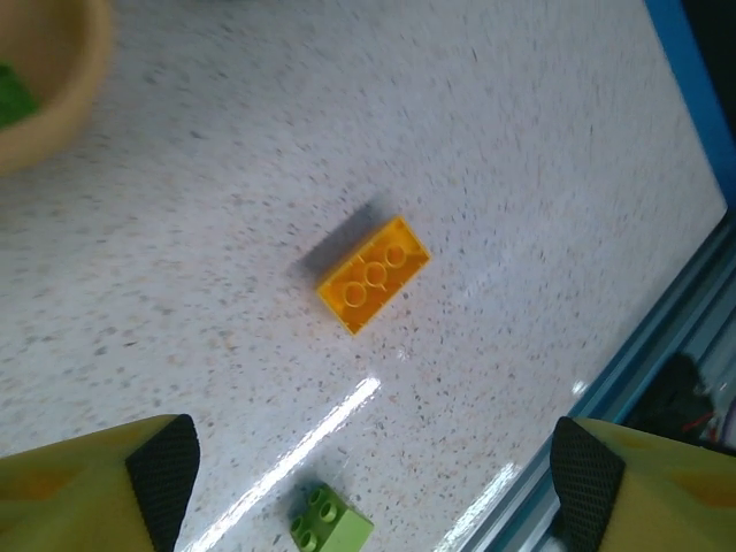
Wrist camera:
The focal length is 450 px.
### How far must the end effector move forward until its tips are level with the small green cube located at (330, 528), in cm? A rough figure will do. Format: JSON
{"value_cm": 7}

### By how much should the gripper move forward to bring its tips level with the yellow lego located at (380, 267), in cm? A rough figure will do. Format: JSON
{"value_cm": 15}

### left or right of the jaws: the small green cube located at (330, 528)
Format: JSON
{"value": "left"}

